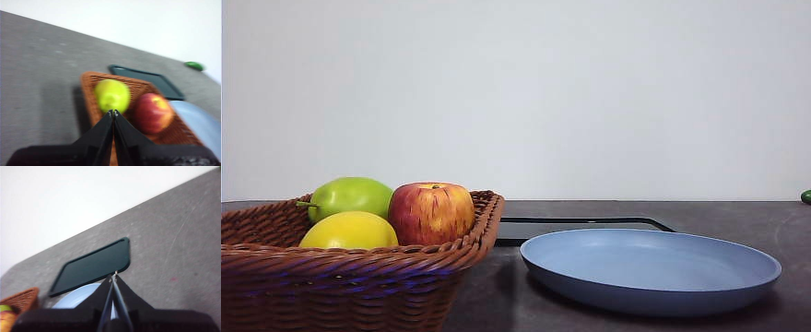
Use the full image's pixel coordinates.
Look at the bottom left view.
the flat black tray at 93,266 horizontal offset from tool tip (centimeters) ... left by 6.0
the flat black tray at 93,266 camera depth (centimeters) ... 46.5
